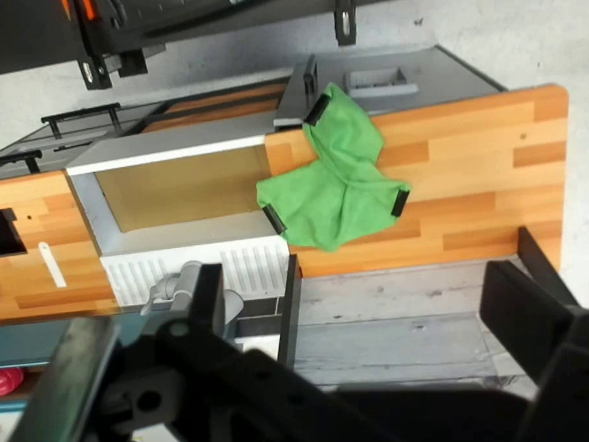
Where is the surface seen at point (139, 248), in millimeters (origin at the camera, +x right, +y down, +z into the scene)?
(-266, 46, 810)

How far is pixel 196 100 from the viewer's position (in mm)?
1155

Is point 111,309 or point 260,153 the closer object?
point 260,153

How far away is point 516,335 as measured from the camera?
14.3 cm

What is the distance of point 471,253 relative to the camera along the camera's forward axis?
724 millimetres

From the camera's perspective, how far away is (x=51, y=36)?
20.77 inches

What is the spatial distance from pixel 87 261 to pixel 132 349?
0.77 m

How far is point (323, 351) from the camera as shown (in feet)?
1.99

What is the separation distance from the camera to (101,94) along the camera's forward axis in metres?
1.26

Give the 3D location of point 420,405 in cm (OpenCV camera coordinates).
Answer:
(2.4, 3.5, 9.2)

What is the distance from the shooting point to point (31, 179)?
748 mm

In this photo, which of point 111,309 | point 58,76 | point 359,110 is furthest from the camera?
point 58,76

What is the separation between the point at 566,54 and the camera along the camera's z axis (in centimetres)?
112.6

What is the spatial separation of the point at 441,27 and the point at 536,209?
61.2 centimetres

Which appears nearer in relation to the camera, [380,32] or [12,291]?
[12,291]

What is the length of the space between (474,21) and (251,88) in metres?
0.53

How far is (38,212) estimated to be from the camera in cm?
77.6

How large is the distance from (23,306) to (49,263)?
5.01 inches

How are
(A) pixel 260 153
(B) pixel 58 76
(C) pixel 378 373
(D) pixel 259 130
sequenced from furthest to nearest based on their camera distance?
1. (B) pixel 58 76
2. (A) pixel 260 153
3. (D) pixel 259 130
4. (C) pixel 378 373

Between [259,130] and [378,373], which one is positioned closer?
[378,373]

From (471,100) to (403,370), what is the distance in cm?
35.4

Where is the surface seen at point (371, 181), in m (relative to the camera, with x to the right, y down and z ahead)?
(0.105, -0.054, 0.658)

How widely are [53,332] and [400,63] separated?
0.84 m
